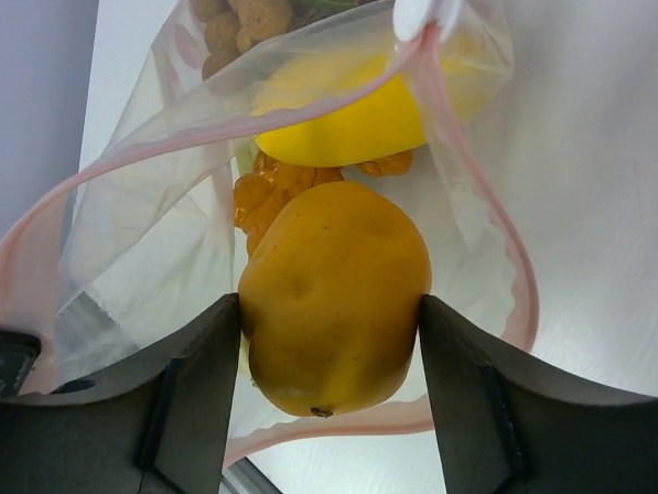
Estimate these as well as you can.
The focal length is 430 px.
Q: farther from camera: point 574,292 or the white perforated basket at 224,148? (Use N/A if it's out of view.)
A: N/A
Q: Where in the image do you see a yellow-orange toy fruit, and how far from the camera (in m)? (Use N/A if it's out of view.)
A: 332,272, 0.13 meters
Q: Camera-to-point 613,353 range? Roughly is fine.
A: 0.21 meters
